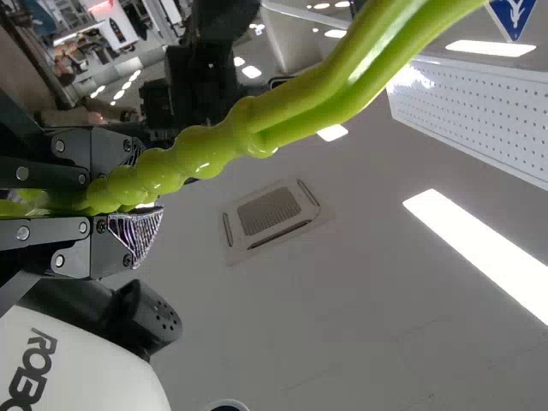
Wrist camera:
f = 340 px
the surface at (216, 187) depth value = 3.64 metres
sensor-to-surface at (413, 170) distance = 2.79 metres
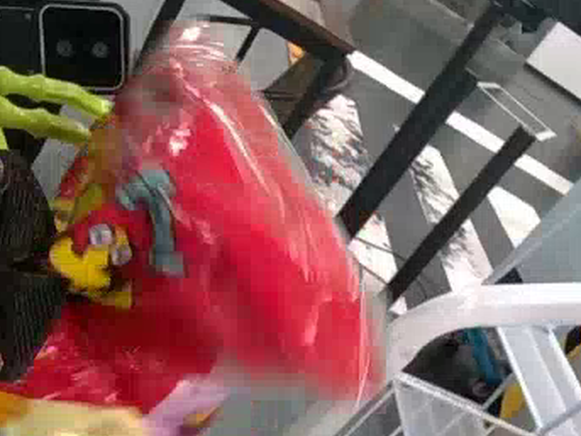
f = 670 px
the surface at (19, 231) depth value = 0.15 metres
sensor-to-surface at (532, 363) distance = 1.78 metres
